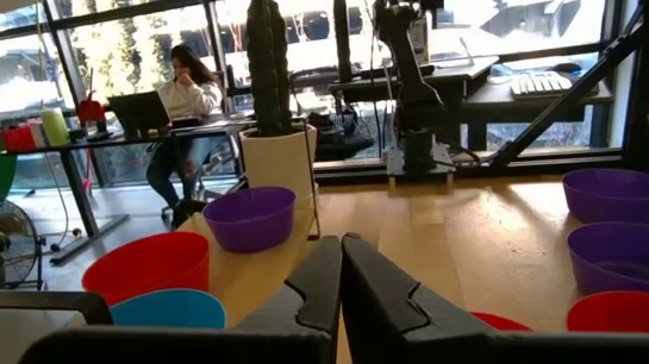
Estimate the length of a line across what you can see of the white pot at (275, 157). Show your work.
Real span ≈ 11.3 cm
Edge pixels: (245, 166), (311, 166)
Span in pixels = 311 − 245 = 66 px
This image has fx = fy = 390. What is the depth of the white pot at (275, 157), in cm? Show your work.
Distance = focal length × real span / span in pixels = 390 × 11.3 / 66 = 66.8 cm
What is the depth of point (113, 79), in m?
3.508
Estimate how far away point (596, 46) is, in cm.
277.5
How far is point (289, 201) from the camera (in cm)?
53.7
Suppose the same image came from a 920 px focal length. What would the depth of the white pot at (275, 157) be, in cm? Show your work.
Distance = focal length × real span / span in pixels = 920 × 11.3 / 66 = 157.5 cm
